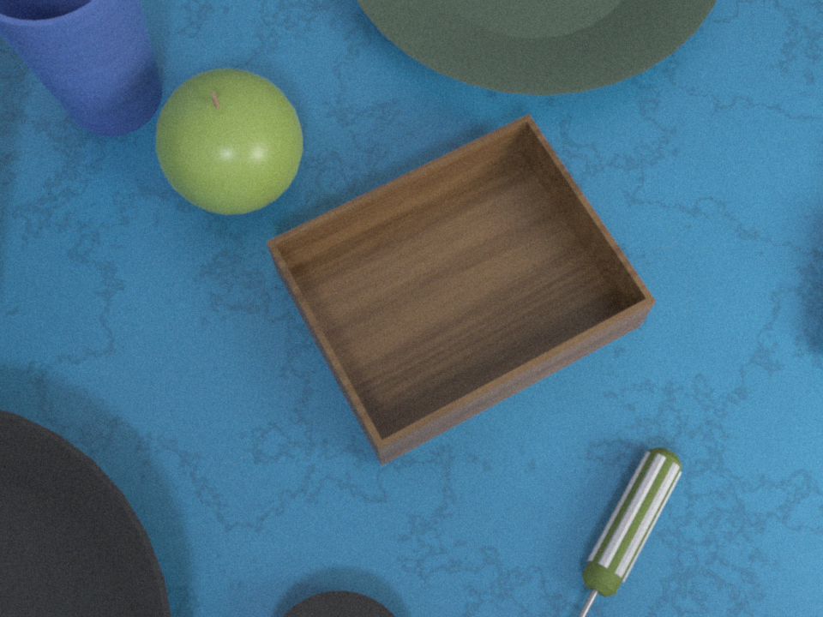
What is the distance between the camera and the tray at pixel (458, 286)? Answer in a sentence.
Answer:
The distance from the camera to the tray at pixel (458, 286) is 0.510 metres.
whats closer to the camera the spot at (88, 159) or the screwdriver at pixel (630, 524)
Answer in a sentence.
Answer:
In this photo, of the spot at (88, 159) and the screwdriver at pixel (630, 524), the one closer to the camera is the screwdriver at pixel (630, 524).
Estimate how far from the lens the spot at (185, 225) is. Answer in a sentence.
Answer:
The distance from the camera to the spot at (185, 225) is 0.526 metres.
